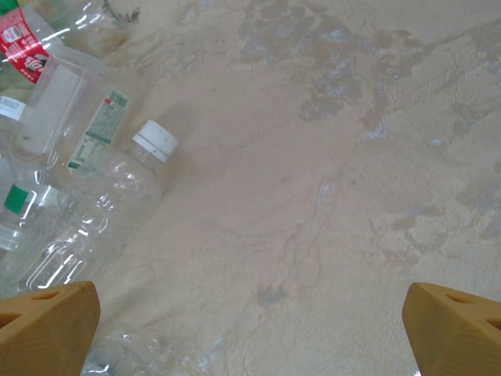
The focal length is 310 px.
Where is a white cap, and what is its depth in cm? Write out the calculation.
Position in the image: (152, 137)
Opposite edges: (142, 129), (172, 152)
Size in the image = √((172 - 142)² + (152 - 129)²) = 38 px
True size ≈ 2.8 cm
Depth = focal length × true size / size in the image = 310 × 2.8 / 38 = 22.8 cm
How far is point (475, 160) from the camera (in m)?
0.24
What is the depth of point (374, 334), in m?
0.22
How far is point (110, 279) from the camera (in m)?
0.26
